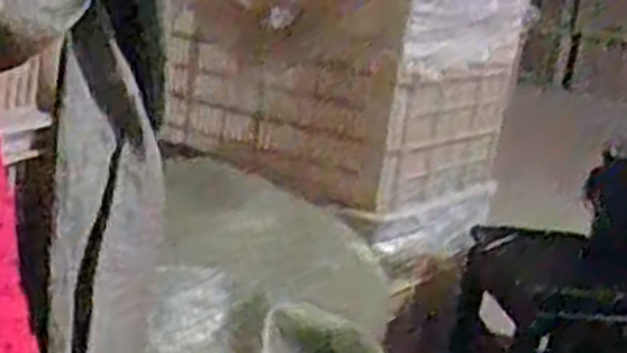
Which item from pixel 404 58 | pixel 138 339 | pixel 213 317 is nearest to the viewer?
pixel 138 339

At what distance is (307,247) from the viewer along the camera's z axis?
1349mm

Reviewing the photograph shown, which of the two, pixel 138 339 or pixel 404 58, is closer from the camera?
pixel 138 339

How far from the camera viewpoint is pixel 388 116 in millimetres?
1414

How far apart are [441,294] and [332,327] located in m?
0.360

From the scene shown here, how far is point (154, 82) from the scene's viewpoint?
854 mm

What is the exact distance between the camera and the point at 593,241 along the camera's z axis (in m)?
1.448

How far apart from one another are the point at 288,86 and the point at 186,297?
19.02 inches

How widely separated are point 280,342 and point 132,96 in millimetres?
339

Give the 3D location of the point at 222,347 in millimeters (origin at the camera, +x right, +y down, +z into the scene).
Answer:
(-88, 166, 1011)

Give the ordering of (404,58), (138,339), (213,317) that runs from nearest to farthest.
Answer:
(138,339), (213,317), (404,58)

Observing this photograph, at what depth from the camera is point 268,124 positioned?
57.14 inches

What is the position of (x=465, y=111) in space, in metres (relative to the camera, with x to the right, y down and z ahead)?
(0.222, -0.095, 1.559)

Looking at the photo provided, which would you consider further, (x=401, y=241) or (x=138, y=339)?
(x=401, y=241)

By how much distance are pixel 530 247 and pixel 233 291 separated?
1.958 feet

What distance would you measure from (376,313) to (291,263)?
16.1 centimetres

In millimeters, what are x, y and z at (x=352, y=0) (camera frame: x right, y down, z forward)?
(52, -236, 1427)

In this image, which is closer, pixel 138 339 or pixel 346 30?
pixel 138 339

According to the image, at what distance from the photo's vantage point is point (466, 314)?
1529mm

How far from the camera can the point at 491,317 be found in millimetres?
1488

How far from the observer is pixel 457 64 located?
4.607 feet

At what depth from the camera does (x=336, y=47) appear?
56.44 inches

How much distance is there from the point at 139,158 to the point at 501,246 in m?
0.838
